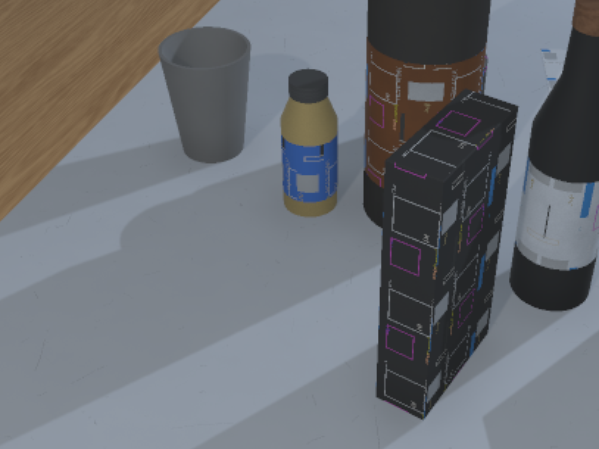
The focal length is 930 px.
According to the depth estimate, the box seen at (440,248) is 51 centimeters from the camera.
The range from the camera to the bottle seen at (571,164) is 59 centimeters.
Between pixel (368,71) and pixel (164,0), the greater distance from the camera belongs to pixel (164,0).
